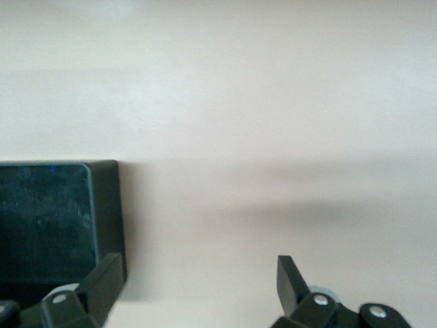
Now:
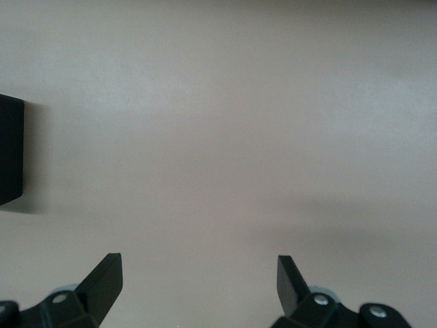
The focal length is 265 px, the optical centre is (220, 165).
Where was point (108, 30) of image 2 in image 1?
[222, 48]
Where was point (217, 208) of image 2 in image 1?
[392, 265]
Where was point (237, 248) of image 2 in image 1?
[425, 316]
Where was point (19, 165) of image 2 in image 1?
[123, 244]
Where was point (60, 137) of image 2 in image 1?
[170, 199]
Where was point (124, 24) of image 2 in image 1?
[243, 37]
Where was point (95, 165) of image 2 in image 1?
[221, 229]
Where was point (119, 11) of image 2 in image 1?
[234, 19]
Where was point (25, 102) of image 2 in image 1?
[119, 163]
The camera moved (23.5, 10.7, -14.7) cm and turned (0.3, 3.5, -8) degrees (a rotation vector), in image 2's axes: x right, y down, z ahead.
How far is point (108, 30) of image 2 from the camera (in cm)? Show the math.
Match in image 1: (222, 48)
Lens distortion: small
With the camera's turn undone = (222, 48) rotated by (-0.3, -3.5, 8) degrees = (222, 50)
Parallax in x = 222 - 108 = 114 px
Pixels from centre = 222 - 220 = 2 px
Depth = (focal length * move right - pixels from centre * move ahead) / parallax = (265 * 23.5 - 2 * (-14.7)) / 114 = (6227.5 - (-29.4)) / 114 = 6256.9 / 114 = 54.9 cm
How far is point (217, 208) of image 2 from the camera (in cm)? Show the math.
Match in image 1: (392, 265)
Lens distortion: small
With the camera's turn undone = (392, 265) rotated by (-0.3, -3.5, 8) degrees = (355, 284)
Parallax in x = 355 - 217 = 138 px
Pixels from centre = 355 - 220 = 135 px
Depth = (focal length * move right - pixels from centre * move ahead) / parallax = (265 * 23.5 - 135 * (-14.7)) / 138 = (6227.5 - (-1984.5)) / 138 = 8212 / 138 = 59.5 cm
